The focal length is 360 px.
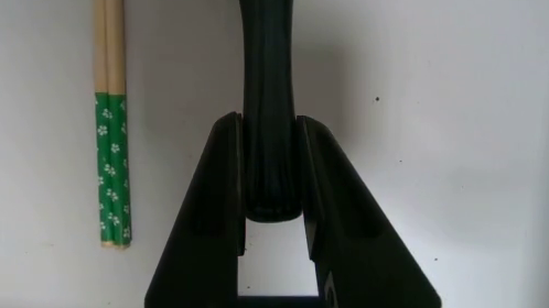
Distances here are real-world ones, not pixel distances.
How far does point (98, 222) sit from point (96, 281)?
33 millimetres

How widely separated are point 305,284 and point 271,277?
0.018 meters

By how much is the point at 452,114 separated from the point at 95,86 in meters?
0.177

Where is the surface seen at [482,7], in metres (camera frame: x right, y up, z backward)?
(0.096, 0.068, -0.172)

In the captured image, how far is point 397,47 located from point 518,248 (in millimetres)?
120

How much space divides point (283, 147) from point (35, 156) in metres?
0.139

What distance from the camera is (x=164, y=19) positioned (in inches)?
6.85

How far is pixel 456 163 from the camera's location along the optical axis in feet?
0.620

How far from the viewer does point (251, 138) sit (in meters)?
0.120

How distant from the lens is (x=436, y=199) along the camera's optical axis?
0.191m

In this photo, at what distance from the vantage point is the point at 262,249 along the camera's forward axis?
183mm

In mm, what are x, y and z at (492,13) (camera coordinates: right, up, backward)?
(101, 65, -172)

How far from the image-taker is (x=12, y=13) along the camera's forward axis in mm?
166

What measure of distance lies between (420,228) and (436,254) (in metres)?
0.016

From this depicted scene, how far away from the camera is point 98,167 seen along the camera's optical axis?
0.174 m

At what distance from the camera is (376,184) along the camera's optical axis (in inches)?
7.38

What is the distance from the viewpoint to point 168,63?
177 millimetres

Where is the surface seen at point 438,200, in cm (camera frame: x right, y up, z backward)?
(8.2, -2.3, -19.1)
